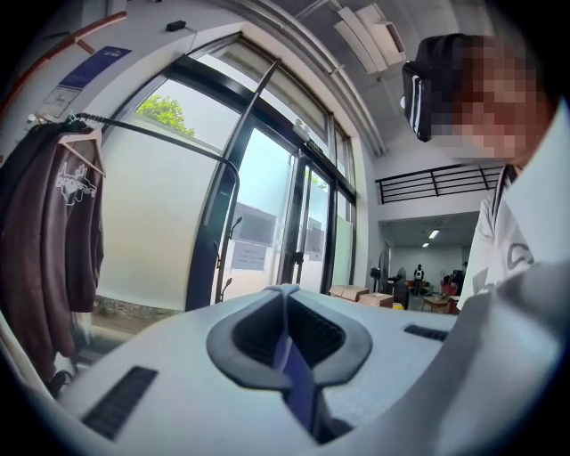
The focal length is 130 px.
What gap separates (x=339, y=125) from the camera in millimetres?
2924

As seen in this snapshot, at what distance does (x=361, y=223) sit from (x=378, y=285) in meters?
1.22

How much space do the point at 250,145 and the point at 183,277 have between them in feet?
4.04

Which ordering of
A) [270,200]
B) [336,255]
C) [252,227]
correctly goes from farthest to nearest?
1. [336,255]
2. [270,200]
3. [252,227]

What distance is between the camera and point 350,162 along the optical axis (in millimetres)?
2999

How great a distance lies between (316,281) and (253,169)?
1.51 m

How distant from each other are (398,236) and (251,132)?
5130 mm

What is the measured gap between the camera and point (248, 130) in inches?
44.50

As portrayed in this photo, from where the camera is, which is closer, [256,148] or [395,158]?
[256,148]

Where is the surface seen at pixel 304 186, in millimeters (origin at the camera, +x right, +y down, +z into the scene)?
(255, -452, 1567)

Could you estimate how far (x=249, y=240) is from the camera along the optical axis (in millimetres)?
1087

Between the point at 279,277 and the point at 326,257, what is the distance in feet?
2.88

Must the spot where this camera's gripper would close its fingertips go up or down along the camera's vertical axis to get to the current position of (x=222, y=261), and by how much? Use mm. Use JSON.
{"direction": "down", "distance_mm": 107}

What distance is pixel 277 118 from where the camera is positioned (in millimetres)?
1305

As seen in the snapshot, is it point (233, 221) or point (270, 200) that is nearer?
point (233, 221)

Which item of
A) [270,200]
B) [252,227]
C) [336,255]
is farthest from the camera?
[336,255]

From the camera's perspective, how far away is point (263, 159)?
1242 mm

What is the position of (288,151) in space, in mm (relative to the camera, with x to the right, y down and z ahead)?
(63, -866, 1493)

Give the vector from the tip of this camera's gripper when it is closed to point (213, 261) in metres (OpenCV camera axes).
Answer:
(-0.494, 0.208, 0.753)

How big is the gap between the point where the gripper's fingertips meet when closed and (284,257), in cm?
116.8

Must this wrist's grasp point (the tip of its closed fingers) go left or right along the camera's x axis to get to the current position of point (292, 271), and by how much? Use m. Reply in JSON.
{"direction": "right", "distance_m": 0.091}

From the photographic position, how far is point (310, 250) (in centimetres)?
159.1

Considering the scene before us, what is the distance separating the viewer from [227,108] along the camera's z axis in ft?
3.43

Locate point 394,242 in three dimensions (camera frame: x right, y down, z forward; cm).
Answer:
(423.4, 70.8, 424.4)

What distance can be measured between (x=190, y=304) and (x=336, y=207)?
2.10 m

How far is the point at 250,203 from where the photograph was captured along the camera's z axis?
3.670 ft

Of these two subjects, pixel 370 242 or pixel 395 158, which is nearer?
pixel 370 242
